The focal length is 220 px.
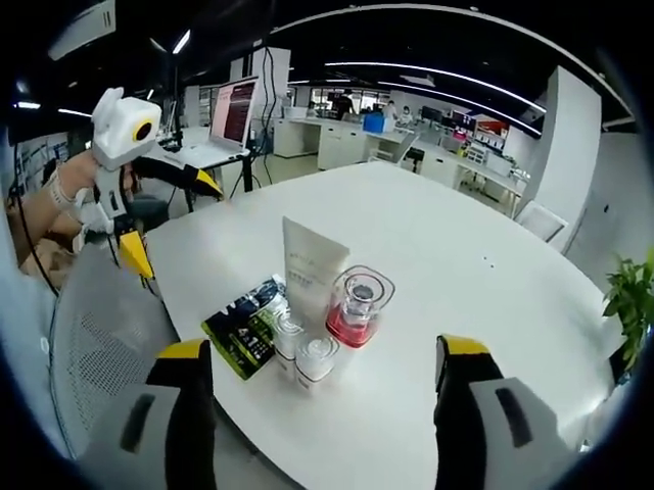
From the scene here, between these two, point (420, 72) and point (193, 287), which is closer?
point (193, 287)

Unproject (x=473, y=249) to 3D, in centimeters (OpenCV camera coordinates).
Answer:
(40.8, 1.2, 49.0)

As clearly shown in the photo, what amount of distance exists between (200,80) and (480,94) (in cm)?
665.1

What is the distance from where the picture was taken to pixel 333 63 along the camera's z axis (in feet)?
12.638

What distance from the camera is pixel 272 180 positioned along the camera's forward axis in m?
2.634

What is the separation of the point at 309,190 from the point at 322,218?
7.36 inches

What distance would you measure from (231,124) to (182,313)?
0.587 m

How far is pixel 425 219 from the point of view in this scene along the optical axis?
59.0 cm

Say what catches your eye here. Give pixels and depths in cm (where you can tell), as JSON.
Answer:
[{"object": "white tube", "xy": [309, 267], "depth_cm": 16.2}, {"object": "sachet", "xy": [245, 325], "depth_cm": 27.5}, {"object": "red-and-clear bottle", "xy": [355, 304]}, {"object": "table", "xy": [491, 276], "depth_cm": 40.4}]

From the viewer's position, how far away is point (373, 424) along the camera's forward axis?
0.587ft

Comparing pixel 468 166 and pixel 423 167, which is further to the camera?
pixel 423 167

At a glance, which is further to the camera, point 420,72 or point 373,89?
point 373,89

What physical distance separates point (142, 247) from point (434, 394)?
367mm

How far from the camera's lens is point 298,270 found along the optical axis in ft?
0.557

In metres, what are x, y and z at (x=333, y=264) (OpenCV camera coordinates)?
(0.006, 0.014, 0.148)

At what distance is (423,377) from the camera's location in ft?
0.745

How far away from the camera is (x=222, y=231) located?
45.9cm

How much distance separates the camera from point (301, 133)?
11.039 feet
